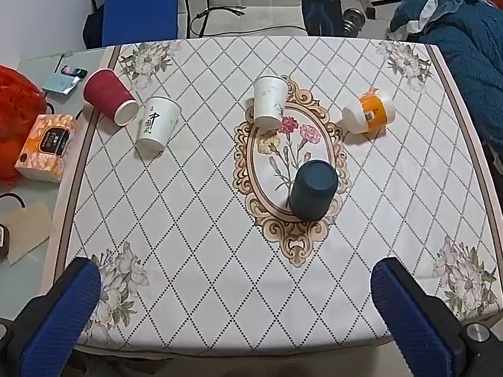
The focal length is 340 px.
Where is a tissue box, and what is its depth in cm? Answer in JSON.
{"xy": [48, 148], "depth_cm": 60.8}
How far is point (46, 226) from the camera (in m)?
0.58
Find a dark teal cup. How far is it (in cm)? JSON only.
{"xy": [313, 188], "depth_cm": 48.7}
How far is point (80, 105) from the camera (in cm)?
73.0
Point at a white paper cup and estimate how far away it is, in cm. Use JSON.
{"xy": [268, 100], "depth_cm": 63.0}
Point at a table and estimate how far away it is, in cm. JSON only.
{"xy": [209, 284], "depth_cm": 52.2}
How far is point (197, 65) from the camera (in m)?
0.77
